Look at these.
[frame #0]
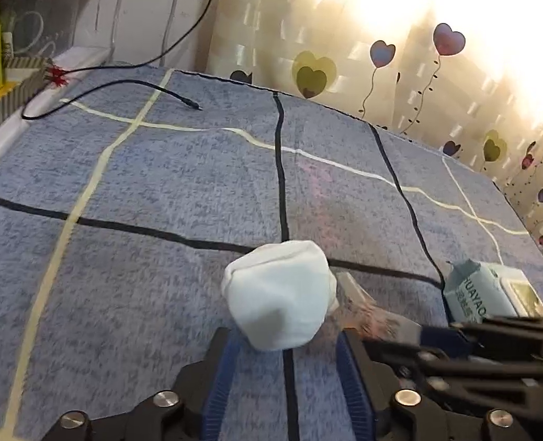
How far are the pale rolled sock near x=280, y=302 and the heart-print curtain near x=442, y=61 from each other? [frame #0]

58.5 cm

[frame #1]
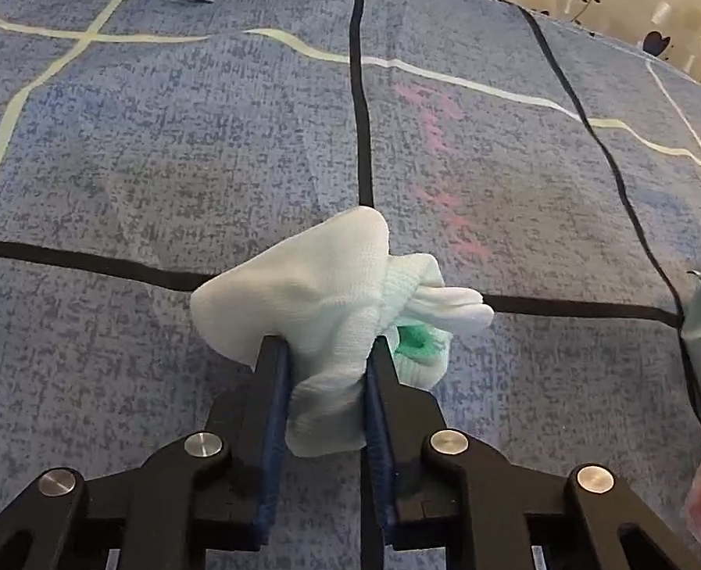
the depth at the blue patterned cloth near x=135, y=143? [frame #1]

18.1 cm

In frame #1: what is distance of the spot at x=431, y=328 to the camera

13.6 cm

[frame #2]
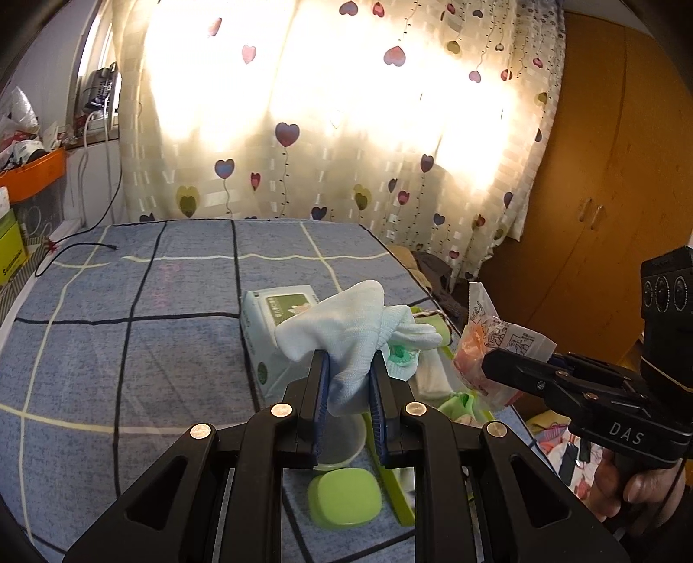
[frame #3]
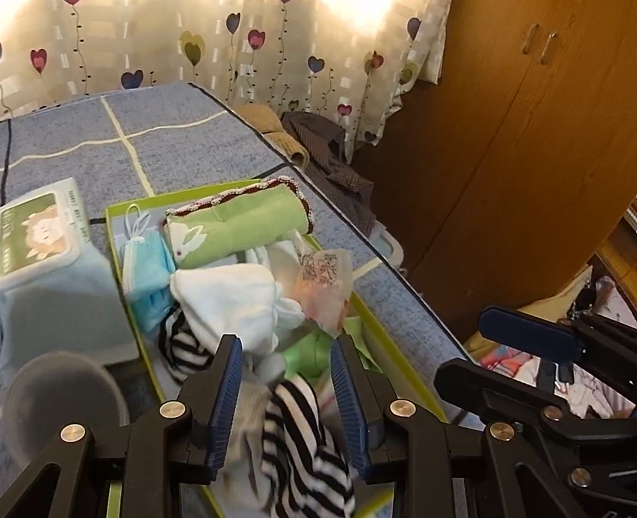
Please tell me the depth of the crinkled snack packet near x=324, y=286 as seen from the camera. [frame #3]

20.8 cm

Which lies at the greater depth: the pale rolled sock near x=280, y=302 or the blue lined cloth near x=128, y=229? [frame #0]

the blue lined cloth

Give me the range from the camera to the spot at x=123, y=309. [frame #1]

14.5 cm

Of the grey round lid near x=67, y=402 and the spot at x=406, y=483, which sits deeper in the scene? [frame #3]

the grey round lid near x=67, y=402

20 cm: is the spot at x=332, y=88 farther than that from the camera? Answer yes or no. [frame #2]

yes

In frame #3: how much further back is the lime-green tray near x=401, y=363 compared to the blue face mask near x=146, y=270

3.5 cm

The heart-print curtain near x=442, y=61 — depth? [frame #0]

50.3 cm

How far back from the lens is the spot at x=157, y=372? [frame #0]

15.6 cm

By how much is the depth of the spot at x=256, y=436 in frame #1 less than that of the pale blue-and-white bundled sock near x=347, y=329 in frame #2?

2.9 cm

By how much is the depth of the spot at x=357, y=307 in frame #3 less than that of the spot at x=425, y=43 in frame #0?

22.9 cm

